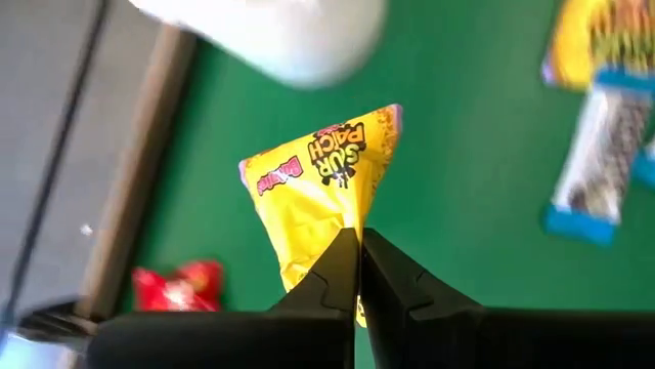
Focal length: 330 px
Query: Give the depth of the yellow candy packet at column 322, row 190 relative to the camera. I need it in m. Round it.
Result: The yellow candy packet at column 322, row 190 sits 0.11 metres from the camera.
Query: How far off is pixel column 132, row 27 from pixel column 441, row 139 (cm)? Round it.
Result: The straight-line distance between pixel column 441, row 139 and pixel column 132, row 27 is 161 centimetres.
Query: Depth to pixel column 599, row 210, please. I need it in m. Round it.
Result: Seen from the camera, pixel column 599, row 210 lies at a depth of 0.18 metres.
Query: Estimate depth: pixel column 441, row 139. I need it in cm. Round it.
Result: Along the camera's viewing axis, pixel column 441, row 139 is 21 centimetres out.
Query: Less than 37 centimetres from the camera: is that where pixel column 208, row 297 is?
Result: Yes
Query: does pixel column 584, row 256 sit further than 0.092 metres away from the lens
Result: Yes
